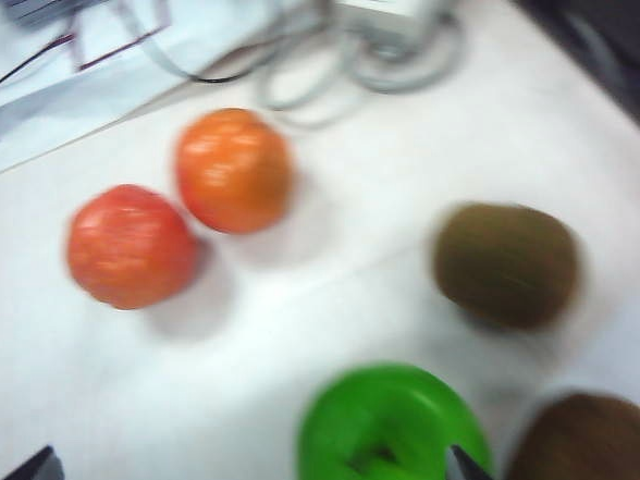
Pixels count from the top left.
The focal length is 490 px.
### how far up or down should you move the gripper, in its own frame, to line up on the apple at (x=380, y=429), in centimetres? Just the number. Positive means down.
+7.8

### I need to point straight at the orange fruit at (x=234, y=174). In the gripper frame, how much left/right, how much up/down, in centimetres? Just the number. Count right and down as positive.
(-3.1, +2.3)

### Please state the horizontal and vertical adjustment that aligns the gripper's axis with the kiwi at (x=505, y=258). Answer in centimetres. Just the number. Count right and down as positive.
(+10.0, +3.5)

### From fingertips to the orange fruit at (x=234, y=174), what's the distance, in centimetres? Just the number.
20.4

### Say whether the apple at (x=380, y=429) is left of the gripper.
No

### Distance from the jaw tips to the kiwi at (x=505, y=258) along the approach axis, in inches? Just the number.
5.2

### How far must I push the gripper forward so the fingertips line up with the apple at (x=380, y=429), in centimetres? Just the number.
7.1

